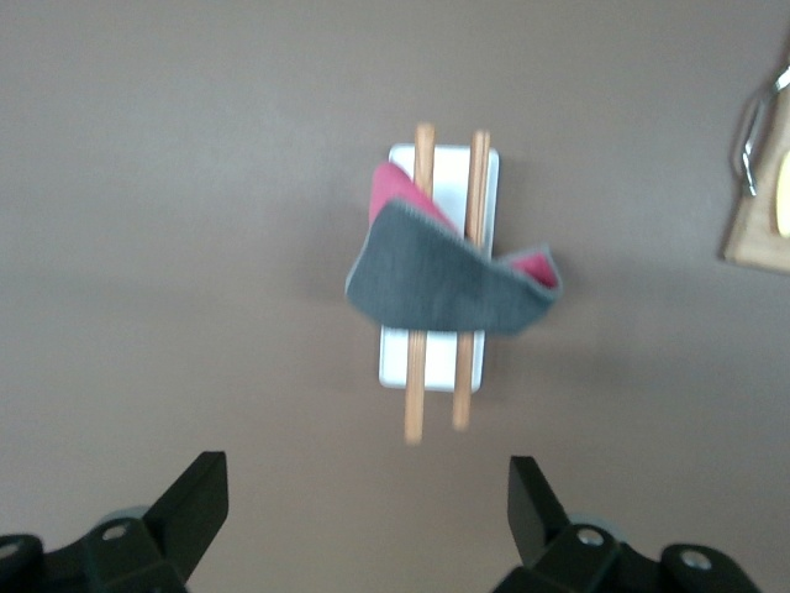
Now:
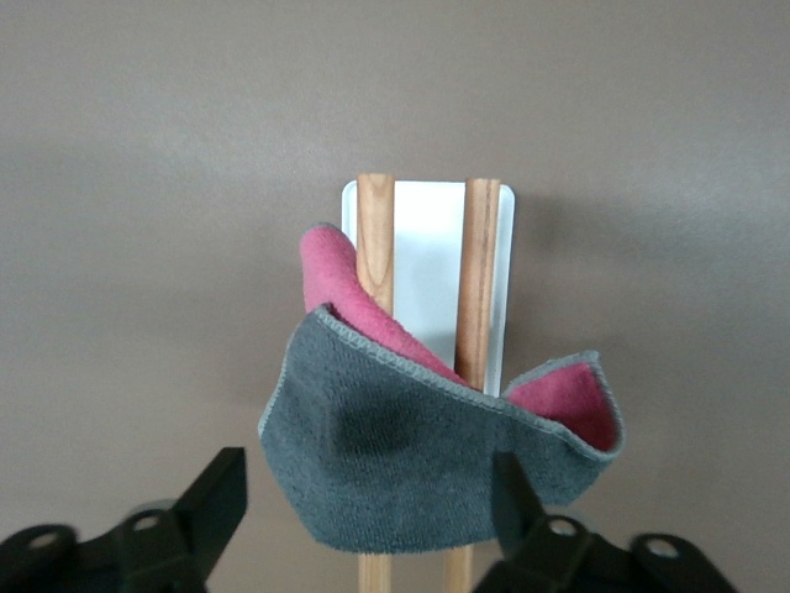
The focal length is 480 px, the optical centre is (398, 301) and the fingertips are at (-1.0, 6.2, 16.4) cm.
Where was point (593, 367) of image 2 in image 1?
[545, 253]
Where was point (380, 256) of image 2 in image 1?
[427, 170]
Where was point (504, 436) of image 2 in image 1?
[491, 281]
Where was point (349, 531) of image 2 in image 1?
[407, 319]
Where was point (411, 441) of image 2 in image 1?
[442, 272]
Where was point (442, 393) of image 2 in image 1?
[459, 248]
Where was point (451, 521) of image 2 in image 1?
[463, 317]
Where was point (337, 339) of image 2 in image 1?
[404, 213]
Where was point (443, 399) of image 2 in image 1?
[460, 252]
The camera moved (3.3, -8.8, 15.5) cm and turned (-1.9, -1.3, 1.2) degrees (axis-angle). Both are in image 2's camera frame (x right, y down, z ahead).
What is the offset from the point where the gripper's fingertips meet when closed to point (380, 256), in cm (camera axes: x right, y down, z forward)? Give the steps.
In image 1: (427, 170)
Lens distortion: small
Corrected for the turn = (427, 170) rotated by (1.9, 1.3, -1.2) degrees = (435, 152)
Parallax in y = 152 - 256 = -104 px
Pixels from centre = 152 - 301 = -149 px
Depth = (focal length * move down - pixels from centre * move ahead) / parallax = (480 * (-8.8) - (-149) * 15.5) / (-104) = (-4224 - (-2309.5)) / (-104) = -1914.5 / (-104) = 18.4 cm
Right of the camera = (x - centre x) * depth / focal length = (380 - 398) * 18.4 / 480 = -0.7 cm
Down from the camera = (y - centre y) * depth / focal length = (256 - 301) * 18.4 / 480 = -1.7 cm
Offset = (right, down, depth) - fingertips = (-0.7, -1.7, 18.4) - (-1.0, 6.2, 16.4) = (0.3, -7.9, 2.0) cm
Between the fingers? no
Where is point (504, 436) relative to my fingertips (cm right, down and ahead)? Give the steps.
In image 1: (491, 281)
Lens distortion: small
Corrected for the turn = (491, 281) rotated by (1.9, 1.3, -1.2) degrees = (502, 263)
Parallax in y = 263 - 436 = -173 px
Pixels from centre = 263 - 301 = -38 px
Depth = (focal length * move down - pixels from centre * move ahead) / parallax = (480 * (-8.8) - (-38) * 15.5) / (-173) = (-4224 - (-589)) / (-173) = -3635 / (-173) = 21.0 cm
Right of the camera = (x - centre x) * depth / focal length = (504 - 398) * 21.0 / 480 = 4.6 cm
Down from the camera = (y - centre y) * depth / focal length = (436 - 301) * 21.0 / 480 = 5.9 cm
Offset = (right, down, depth) - fingertips = (4.6, 5.9, 21.0) - (-1.0, 6.2, 16.4) = (5.6, -0.3, 4.6) cm
Between the fingers? no
